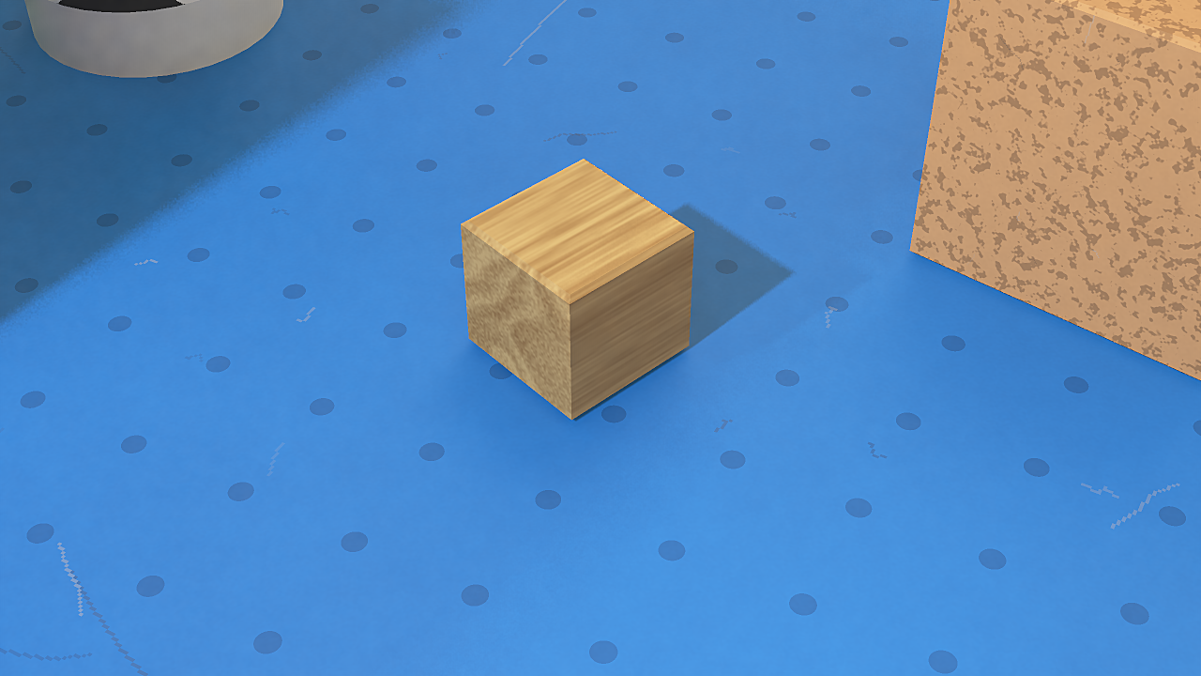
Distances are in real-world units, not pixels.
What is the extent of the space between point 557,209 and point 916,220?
6.7 cm

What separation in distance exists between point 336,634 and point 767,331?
9.0cm

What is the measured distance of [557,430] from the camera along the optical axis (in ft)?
0.85

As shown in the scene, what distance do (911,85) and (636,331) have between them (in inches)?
4.07

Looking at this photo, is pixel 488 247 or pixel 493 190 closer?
pixel 488 247

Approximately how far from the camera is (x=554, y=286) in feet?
0.80

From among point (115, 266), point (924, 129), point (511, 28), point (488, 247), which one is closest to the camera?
point (488, 247)

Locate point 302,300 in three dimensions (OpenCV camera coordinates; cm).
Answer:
(-5.1, -0.6, 28.2)

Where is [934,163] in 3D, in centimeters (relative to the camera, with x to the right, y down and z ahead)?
(5.6, -2.9, 27.6)

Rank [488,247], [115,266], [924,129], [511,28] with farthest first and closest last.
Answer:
[511,28]
[924,129]
[115,266]
[488,247]

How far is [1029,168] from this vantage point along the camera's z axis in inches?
10.41

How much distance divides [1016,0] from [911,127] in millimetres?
71

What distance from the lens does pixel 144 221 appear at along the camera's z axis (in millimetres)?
298

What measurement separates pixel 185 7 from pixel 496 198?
7.7 cm

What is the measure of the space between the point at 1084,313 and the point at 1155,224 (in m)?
0.02

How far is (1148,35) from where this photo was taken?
23.8 cm

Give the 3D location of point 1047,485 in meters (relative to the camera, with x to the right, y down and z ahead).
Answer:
(0.068, 0.022, 0.250)

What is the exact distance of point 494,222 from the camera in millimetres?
256

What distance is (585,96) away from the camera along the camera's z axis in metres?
0.33

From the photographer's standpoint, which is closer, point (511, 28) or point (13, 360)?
point (13, 360)

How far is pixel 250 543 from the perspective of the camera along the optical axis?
9.51 inches

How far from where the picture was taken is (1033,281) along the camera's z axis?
0.28 meters
